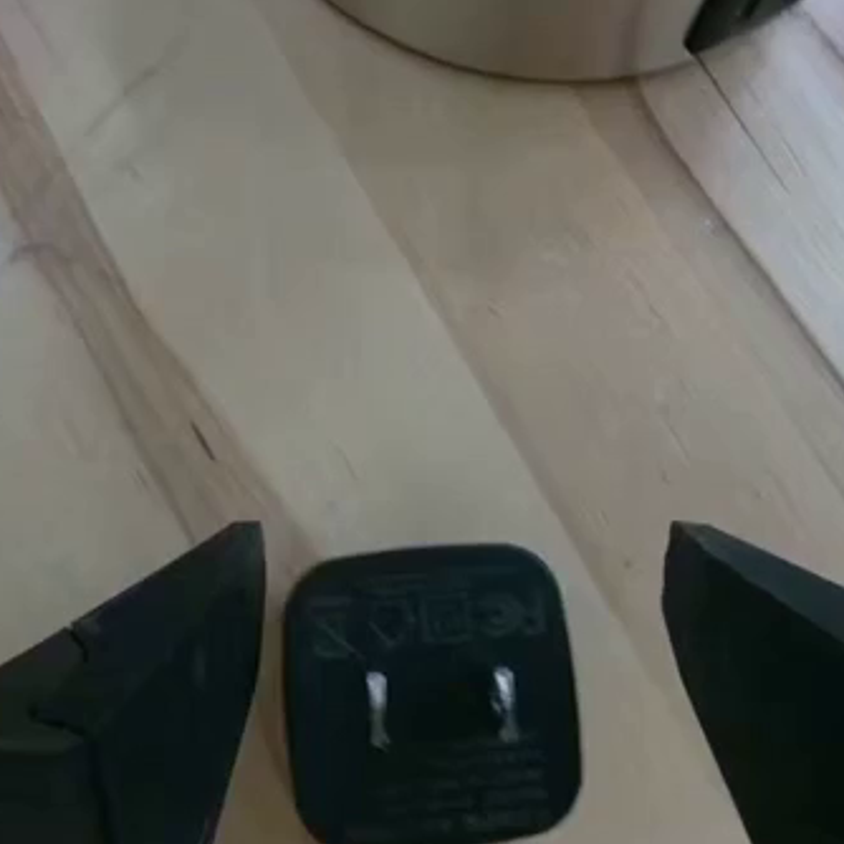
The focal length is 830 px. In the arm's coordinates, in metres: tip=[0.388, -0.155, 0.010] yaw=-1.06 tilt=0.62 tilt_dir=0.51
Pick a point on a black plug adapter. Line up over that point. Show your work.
Black plug adapter: pixel (425, 640)
Spot straight below the gripper: (483, 567)
Gap right in the picture: about -0.008 m
Gap up in the picture: about -0.009 m
Picture right, in the arm's axes = (cos(yaw), sin(yaw)) = (cos(-1.06), sin(-1.06)) = (0.489, -0.872)
Picture up, in the arm's axes = (-sin(yaw), cos(yaw)) = (0.872, 0.489)
Move = gap right * picture right + gap up * picture up = -0.008 * (0.489, -0.872) + (-0.009) * (0.872, 0.489) = (-0.012, 0.003) m
Goal = tip + move = (0.388, -0.155) + (-0.012, 0.003) = (0.376, -0.152) m
Length of the move = sqrt((-0.012)^2 + 0.003^2) = 0.012 m
Lined up before moving (within 0.02 m)? 0.012 < 0.02, so yes
